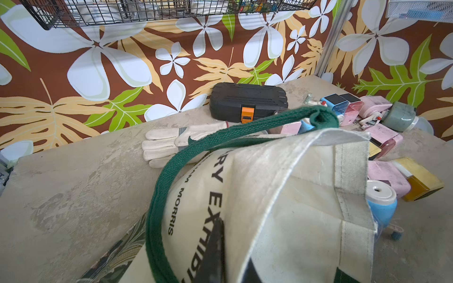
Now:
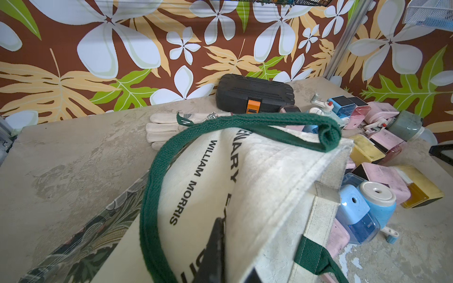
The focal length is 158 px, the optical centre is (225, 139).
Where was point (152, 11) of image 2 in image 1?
[139, 31]
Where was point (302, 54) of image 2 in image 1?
[291, 55]
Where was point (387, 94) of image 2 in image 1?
[379, 86]
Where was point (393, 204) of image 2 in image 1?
[395, 202]
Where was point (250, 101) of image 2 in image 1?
[243, 108]
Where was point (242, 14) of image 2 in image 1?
[229, 24]
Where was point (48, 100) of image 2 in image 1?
[42, 129]
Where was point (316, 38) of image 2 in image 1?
[304, 38]
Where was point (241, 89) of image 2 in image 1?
[234, 97]
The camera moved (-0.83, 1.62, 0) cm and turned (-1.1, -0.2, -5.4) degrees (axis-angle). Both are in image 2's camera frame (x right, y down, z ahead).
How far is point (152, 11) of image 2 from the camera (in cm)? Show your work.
In image 1: (139, 31)
Lens distortion: small, but non-square pixels can throw off triangulation
Depth by eye ~ 38.1 cm
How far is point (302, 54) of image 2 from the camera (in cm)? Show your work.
In image 1: (291, 55)
Lens distortion: small, but non-square pixels can throw off triangulation
Depth by eye ~ 66.9 cm
